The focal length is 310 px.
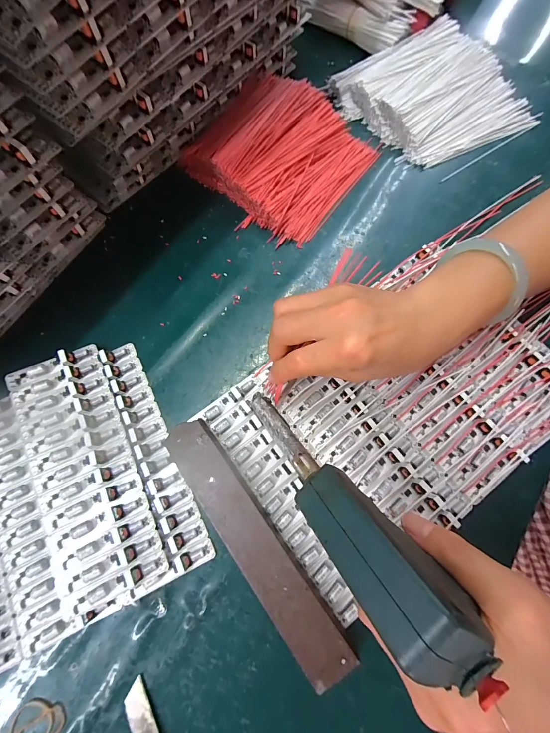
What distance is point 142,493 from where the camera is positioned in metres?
0.24

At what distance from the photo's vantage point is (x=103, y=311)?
0.957ft

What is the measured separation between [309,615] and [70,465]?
207 millimetres

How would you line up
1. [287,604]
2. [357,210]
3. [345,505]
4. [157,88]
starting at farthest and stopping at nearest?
[357,210] → [157,88] → [287,604] → [345,505]

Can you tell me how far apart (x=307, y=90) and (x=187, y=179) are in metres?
0.15

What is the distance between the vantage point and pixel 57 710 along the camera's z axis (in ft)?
0.71

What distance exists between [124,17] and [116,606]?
0.41 meters

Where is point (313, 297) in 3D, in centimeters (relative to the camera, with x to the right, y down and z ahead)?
(2.7, -4.9, 21.9)

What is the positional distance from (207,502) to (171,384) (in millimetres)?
104

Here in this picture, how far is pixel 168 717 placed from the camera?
0.704 ft

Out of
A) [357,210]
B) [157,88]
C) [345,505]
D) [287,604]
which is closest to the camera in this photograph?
[345,505]

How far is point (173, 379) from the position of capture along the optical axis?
0.28 m

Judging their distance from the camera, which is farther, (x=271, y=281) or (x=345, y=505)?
(x=271, y=281)

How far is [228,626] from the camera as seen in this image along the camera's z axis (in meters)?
0.23

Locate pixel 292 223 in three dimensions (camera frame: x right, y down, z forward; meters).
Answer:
(0.017, -0.145, 0.316)

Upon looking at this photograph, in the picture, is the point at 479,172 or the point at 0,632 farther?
the point at 479,172

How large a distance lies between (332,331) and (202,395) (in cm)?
13.3

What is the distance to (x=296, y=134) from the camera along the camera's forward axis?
0.32 metres

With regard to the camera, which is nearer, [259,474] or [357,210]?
[259,474]

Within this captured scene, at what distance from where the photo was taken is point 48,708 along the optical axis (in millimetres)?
216

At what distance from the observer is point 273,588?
0.22 metres

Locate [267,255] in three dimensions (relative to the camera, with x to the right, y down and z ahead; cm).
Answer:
(-0.8, -11.2, 31.5)

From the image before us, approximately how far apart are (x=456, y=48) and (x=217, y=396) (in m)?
0.48
